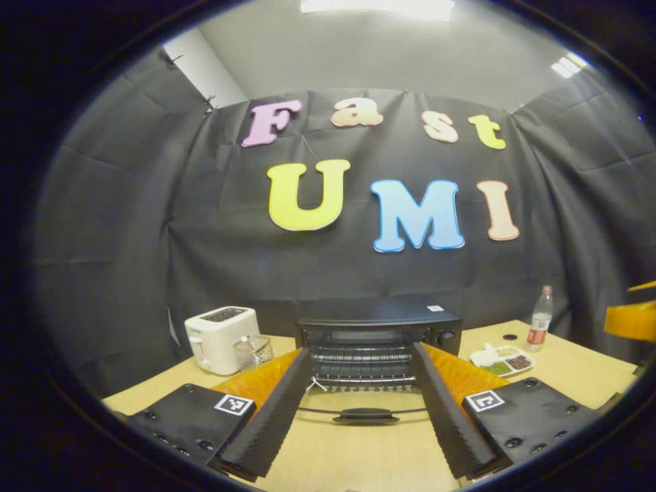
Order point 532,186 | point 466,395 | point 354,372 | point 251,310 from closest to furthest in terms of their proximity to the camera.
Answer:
1. point 466,395
2. point 354,372
3. point 251,310
4. point 532,186

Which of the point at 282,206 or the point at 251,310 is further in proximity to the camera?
the point at 282,206

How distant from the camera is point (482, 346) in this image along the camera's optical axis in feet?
1.62

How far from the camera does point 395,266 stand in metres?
0.78

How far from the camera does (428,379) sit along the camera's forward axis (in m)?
0.09

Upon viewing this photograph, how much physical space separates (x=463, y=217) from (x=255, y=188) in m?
0.89

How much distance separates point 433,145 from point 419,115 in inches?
10.31

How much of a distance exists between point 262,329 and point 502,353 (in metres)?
0.86

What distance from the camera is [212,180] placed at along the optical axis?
0.90 meters

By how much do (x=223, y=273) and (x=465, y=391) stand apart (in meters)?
0.91

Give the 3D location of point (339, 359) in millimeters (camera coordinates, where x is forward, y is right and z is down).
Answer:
(525, 22, 353)

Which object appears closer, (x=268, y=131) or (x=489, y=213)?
(x=489, y=213)

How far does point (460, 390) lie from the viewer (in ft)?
0.21

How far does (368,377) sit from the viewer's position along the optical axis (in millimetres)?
424

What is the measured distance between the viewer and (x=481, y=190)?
2.573 ft

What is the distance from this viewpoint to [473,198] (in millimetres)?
783

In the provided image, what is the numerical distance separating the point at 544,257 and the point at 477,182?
55.0 centimetres

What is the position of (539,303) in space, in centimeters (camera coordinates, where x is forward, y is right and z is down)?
(43.7, 68.5, 21.6)

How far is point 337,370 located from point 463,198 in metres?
0.88

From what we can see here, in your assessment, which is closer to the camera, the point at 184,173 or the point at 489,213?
the point at 489,213

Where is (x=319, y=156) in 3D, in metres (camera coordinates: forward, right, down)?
(0.897, -0.048, -0.451)

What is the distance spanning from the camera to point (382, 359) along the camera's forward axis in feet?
1.65

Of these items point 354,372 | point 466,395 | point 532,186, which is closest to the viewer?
point 466,395
